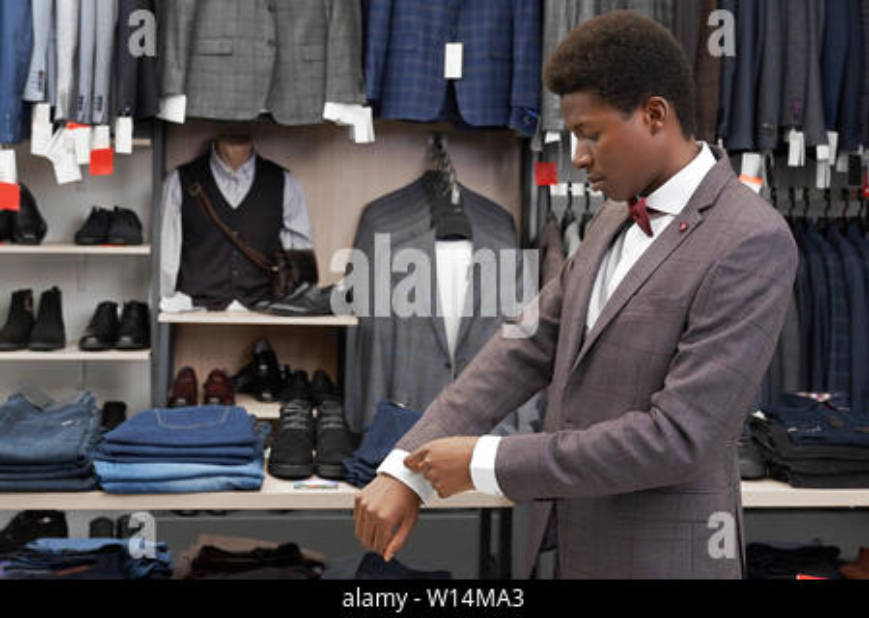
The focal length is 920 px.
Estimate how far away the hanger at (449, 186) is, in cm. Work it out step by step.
Edges: (436, 134), (455, 241)
True span across the view ≈ 38.9 cm
Span in the image = √((455 − 436)² + (241 − 134)²) = 109 px
Depth = focal length × true span ÷ span in the image = 920 × 38.9 ÷ 109 = 328.3 cm
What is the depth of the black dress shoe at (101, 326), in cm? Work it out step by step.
Edges: (113, 301), (93, 351)
True span across the view ≈ 19.3 cm
Span in the image = √((113 − 93)² + (351 − 301)²) = 54 px
Depth = focal length × true span ÷ span in the image = 920 × 19.3 ÷ 54 = 328.8 cm
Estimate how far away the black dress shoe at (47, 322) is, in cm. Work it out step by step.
Edges: (48, 288), (48, 351)
True span across the view ≈ 22.5 cm
Span in the image = 351 − 288 = 63 px
Depth = focal length × true span ÷ span in the image = 920 × 22.5 ÷ 63 = 328.6 cm
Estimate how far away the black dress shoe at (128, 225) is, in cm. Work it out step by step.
Edges: (125, 207), (125, 245)
True span across the view ≈ 13.6 cm
Span in the image = 245 − 207 = 38 px
Depth = focal length × true span ÷ span in the image = 920 × 13.6 ÷ 38 = 329.3 cm
